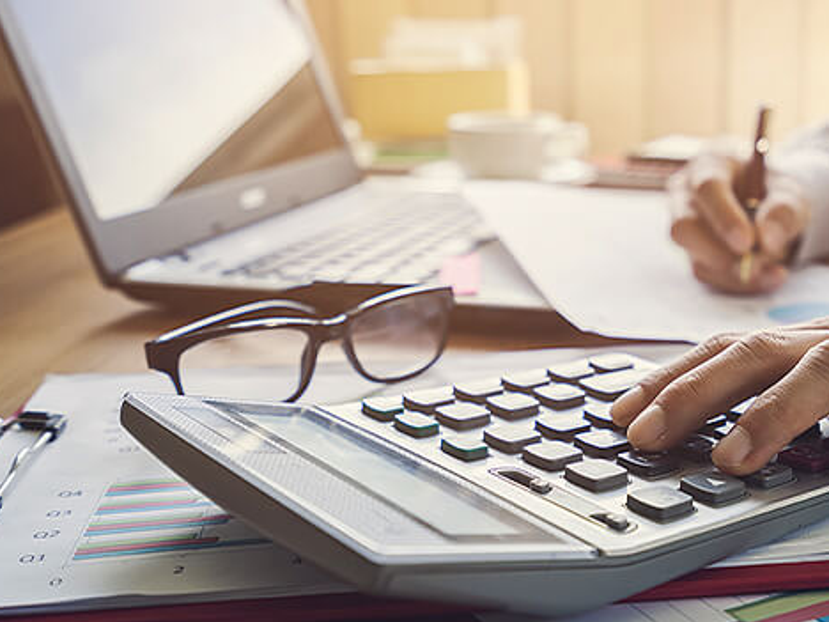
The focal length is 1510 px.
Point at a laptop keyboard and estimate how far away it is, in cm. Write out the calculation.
Pixel: (378, 245)
Endpoints: (224, 273), (480, 220)
Size in pixels = sqrt((480 - 224)**2 + (273 - 220)**2) = 261 px
Physical size ~ 12.5 cm
Depth = focal length * physical size / size in pixels = 1510 * 12.5 / 261 = 72.3 cm
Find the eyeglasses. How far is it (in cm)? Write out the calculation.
Pixel: (300, 339)
Endpoints: (147, 364), (449, 321)
Size in pixels = sqrt((449 - 147)**2 + (364 - 321)**2) = 305 px
Physical size ~ 11.1 cm
Depth = focal length * physical size / size in pixels = 1510 * 11.1 / 305 = 55.0 cm
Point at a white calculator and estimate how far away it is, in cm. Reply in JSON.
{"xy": [482, 486], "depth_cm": 42.9}
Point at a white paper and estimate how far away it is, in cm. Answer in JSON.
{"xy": [647, 266], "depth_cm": 71.5}
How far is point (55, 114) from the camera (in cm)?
62.8
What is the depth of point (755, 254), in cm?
69.3
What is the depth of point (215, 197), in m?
0.716
